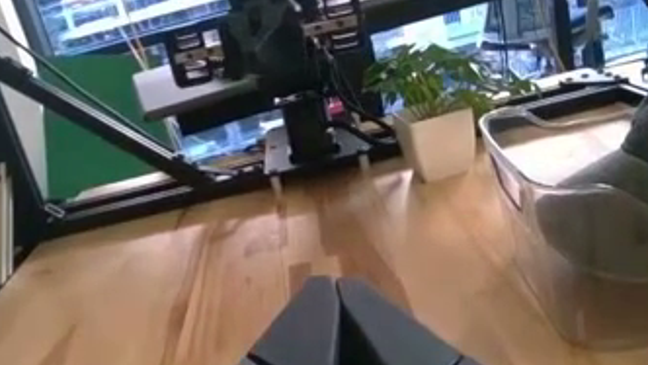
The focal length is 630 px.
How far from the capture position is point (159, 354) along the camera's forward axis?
0.471 m

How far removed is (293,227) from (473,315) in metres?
0.252

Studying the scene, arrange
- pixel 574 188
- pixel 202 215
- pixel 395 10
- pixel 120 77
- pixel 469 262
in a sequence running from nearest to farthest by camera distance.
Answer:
pixel 574 188 → pixel 469 262 → pixel 202 215 → pixel 395 10 → pixel 120 77

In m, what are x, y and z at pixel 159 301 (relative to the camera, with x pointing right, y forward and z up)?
(-0.147, 0.554, -0.106)

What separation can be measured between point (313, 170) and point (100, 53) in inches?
111.54

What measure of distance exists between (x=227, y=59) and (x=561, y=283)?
0.376 metres

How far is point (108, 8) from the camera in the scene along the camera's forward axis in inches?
129.78

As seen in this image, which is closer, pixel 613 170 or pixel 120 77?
pixel 613 170

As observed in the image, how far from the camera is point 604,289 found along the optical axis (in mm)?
382

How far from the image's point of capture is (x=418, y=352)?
0.076 m

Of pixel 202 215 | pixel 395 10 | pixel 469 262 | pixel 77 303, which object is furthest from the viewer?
pixel 395 10

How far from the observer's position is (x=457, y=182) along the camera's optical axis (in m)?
0.655

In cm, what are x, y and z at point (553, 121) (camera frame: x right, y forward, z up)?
(26.6, 76.0, 7.0)

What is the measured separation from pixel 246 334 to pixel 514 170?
0.224 m

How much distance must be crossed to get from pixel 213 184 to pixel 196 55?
0.194 m

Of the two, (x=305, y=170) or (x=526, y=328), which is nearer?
(x=526, y=328)

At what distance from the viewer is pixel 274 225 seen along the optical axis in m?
0.655

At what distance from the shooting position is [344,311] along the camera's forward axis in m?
0.089

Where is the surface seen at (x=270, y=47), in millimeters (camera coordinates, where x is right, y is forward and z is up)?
(-51, 587, 124)

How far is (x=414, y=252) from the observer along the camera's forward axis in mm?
535

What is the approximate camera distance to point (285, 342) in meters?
0.078

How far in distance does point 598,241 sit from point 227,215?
440mm
